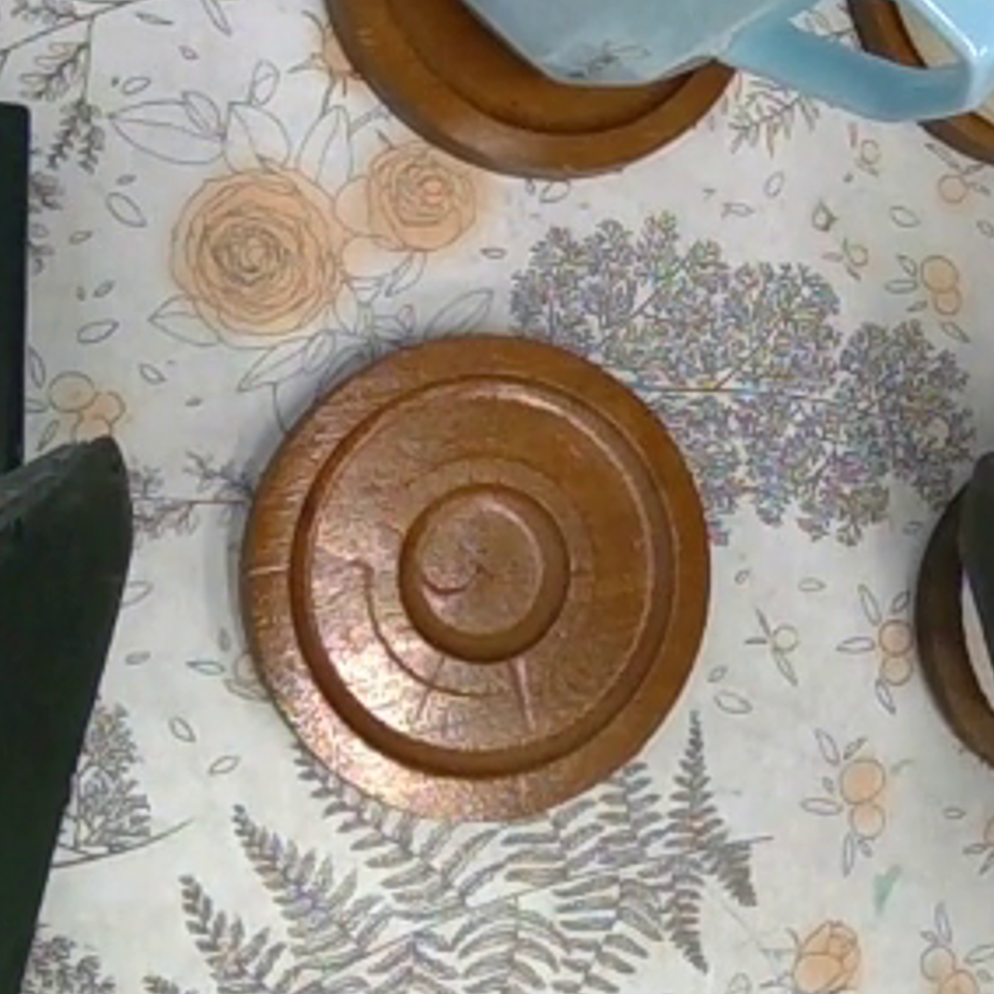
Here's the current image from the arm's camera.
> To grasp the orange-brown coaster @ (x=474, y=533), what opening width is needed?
10.9cm
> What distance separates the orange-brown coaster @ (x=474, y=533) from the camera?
34.7cm
